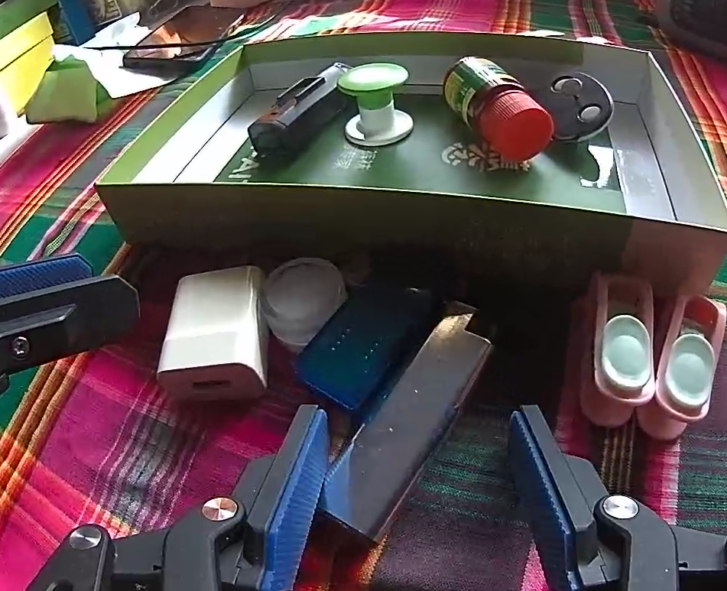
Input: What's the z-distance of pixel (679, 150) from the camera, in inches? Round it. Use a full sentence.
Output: Pixel (679, 150) sits 6 inches from the camera.
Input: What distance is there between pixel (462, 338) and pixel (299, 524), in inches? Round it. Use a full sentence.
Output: Measured in 3D, the distance from pixel (462, 338) to pixel (299, 524) is 3 inches.
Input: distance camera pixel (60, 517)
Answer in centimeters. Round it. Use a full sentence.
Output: Looking through the camera, pixel (60, 517) is about 12 centimeters away.
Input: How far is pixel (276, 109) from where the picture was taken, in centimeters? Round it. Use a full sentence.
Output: Seen from the camera, pixel (276, 109) lies at a depth of 22 centimeters.
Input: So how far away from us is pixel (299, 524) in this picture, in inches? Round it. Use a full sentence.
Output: The estimated depth of pixel (299, 524) from the camera is 3 inches.
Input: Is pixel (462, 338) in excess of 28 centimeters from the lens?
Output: no
